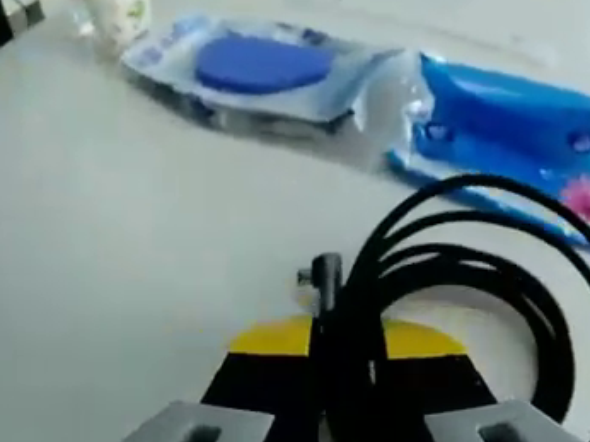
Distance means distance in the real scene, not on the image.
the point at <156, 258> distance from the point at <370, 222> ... 10.0 centimeters
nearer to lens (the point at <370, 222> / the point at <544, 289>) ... the point at <544, 289>
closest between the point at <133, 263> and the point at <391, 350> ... the point at <391, 350>
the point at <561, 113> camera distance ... 14.1 centimeters
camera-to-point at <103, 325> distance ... 13.8 centimeters
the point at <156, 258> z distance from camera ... 15.8 centimeters
